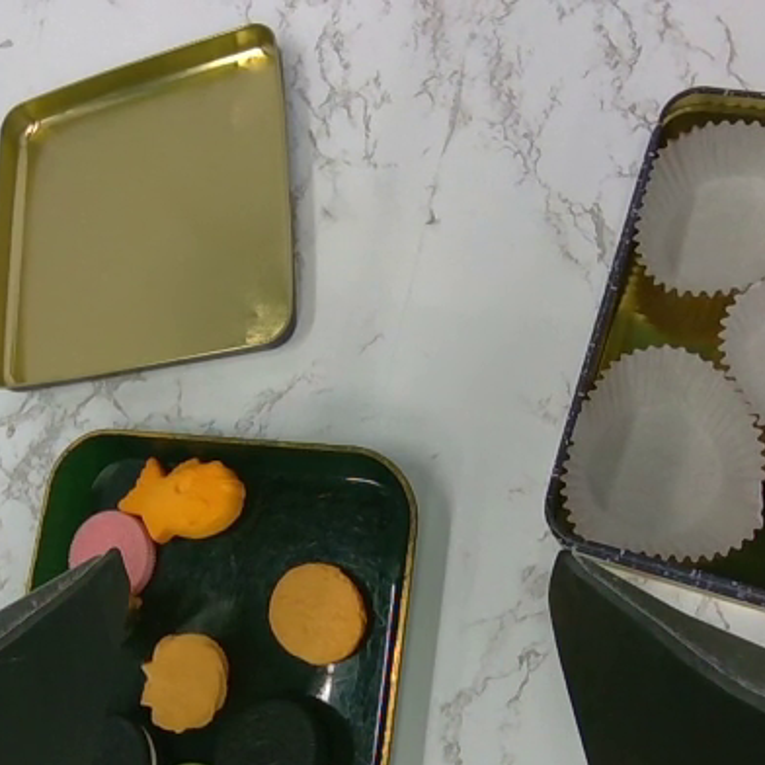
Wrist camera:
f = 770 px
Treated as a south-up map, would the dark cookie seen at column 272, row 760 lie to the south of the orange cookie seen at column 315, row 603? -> no
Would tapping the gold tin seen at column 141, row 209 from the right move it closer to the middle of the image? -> no
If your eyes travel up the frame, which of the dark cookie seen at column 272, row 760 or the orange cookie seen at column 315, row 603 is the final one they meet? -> the orange cookie
